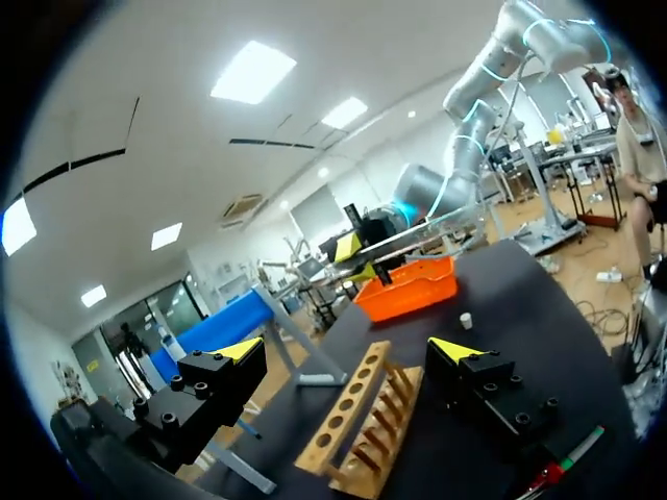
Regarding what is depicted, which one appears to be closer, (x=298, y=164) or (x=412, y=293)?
(x=412, y=293)

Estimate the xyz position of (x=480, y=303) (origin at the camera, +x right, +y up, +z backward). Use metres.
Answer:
(0.302, -0.095, -0.418)

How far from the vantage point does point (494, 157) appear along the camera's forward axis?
3701 millimetres

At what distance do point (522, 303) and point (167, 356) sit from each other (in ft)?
2.062

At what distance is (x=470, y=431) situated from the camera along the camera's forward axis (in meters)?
0.175

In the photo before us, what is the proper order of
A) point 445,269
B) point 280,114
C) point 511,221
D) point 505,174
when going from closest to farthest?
point 445,269 → point 280,114 → point 511,221 → point 505,174

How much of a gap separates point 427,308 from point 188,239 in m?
4.649

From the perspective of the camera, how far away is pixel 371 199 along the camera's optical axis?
17.547 ft

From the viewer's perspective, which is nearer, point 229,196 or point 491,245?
point 491,245

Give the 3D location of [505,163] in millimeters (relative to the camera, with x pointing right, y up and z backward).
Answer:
(3291, 1996, -3300)

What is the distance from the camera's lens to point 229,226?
4506 millimetres

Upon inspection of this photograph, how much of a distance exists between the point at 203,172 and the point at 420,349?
2.963 meters

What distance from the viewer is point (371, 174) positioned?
5116 millimetres

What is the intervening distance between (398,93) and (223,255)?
16.053ft

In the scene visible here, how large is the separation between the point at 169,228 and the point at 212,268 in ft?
5.754

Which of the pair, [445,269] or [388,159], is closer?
[445,269]

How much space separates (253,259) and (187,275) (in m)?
1.937

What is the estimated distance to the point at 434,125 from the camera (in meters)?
4.125

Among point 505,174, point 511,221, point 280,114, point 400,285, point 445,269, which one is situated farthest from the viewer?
point 505,174

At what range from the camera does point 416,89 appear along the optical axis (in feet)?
8.972

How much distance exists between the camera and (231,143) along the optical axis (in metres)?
2.076

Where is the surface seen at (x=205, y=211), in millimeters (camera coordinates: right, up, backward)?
(-2420, 853, -3256)

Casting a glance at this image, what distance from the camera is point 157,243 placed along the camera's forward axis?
2.770 metres
